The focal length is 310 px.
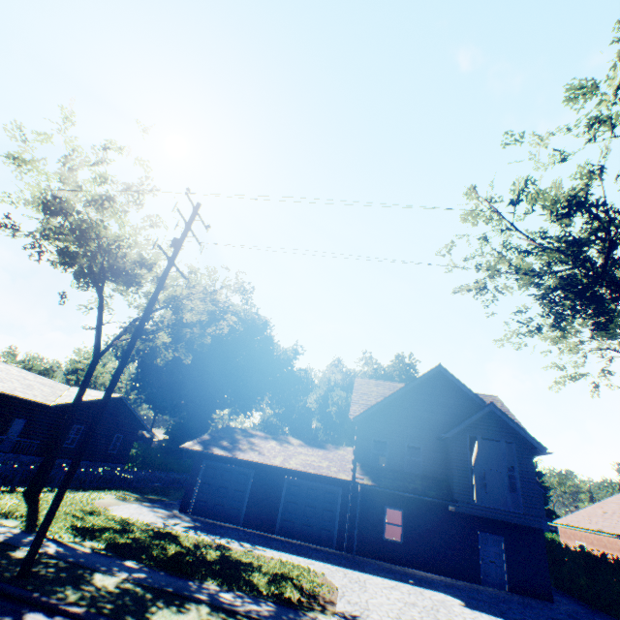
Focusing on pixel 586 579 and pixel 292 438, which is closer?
pixel 586 579

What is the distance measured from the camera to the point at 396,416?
65.4ft

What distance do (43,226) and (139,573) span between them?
733 inches

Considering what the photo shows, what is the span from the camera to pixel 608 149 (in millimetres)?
12055

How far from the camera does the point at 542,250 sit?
1408 cm

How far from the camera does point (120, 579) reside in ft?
26.2

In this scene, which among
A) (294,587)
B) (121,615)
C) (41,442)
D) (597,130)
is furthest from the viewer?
(41,442)

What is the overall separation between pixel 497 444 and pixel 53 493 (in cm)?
2794

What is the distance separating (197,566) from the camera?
404 inches

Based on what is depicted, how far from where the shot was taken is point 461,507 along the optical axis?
641 inches

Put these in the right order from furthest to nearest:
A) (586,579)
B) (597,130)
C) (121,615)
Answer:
1. (586,579)
2. (597,130)
3. (121,615)

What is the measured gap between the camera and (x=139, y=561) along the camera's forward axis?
966 centimetres

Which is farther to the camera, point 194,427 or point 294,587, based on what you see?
point 194,427

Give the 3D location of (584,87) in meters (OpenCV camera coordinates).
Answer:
(10.38, -8.40, 11.71)

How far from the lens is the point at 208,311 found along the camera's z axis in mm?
47406

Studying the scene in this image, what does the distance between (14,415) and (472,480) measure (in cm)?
3660

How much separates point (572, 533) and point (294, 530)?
20787 millimetres

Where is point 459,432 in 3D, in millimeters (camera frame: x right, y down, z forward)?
(8691, 7116, 18000)

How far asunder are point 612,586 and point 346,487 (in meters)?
12.9

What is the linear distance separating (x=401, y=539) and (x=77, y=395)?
1969 cm

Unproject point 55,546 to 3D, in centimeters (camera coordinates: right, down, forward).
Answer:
(-765, 712, 932)

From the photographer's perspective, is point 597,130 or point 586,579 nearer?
point 597,130

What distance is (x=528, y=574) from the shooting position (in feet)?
51.0
